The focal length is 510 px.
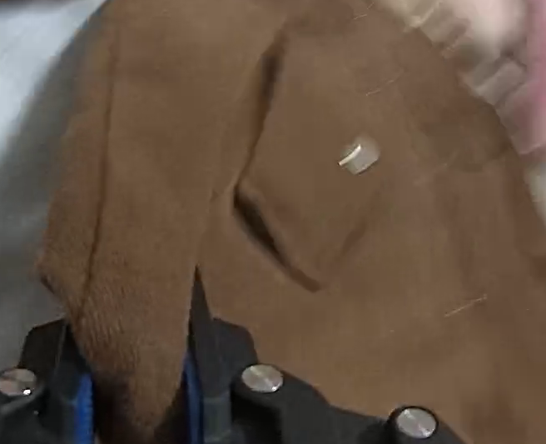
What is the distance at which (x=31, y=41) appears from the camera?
0.633ft

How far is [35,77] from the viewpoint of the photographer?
0.188m

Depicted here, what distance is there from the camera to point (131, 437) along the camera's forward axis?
0.084 m

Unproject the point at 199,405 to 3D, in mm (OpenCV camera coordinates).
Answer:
(-10, 29, 78)

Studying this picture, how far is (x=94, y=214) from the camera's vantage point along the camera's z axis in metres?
0.101

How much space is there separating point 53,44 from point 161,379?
0.571ft

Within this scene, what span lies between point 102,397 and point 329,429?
0.040 metres

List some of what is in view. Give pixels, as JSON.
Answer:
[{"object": "large brown coat", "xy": [321, 147]}]

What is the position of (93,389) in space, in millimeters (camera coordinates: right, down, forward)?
(-30, 30, 84)

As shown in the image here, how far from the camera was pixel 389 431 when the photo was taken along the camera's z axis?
0.256 feet

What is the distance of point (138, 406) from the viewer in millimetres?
84

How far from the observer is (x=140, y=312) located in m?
0.090

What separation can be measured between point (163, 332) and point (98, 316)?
1.2 centimetres

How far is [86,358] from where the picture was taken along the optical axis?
0.276 feet
